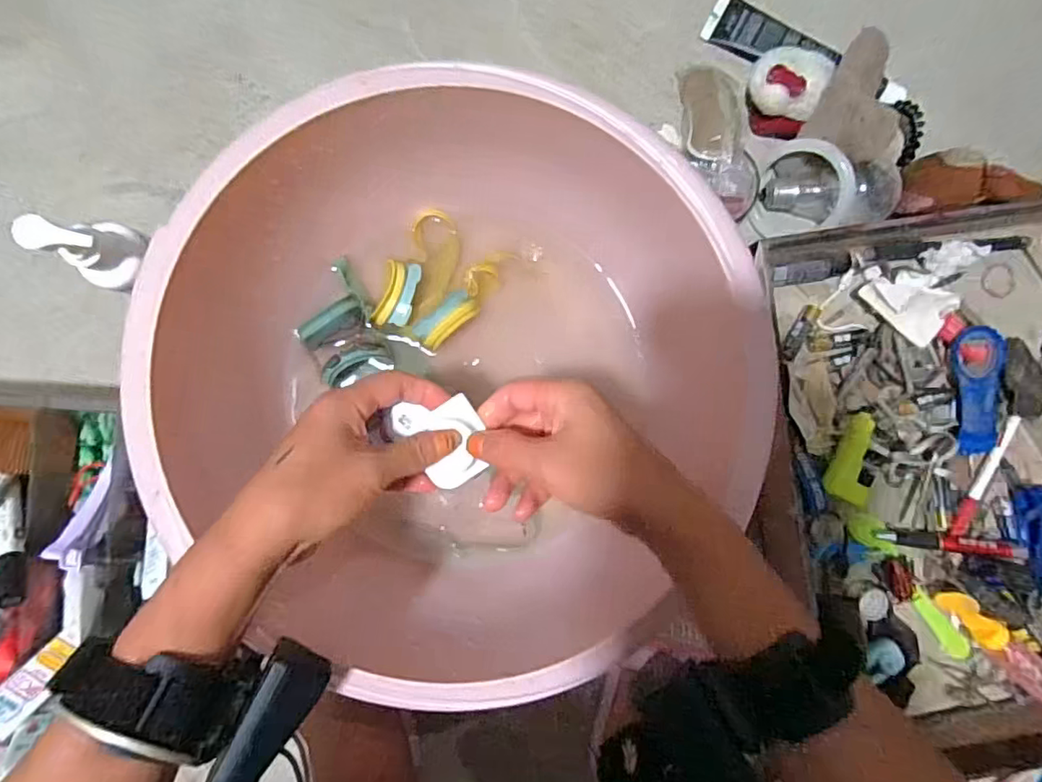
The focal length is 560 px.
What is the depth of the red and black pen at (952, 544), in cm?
47.4
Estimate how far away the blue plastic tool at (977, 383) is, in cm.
46.9
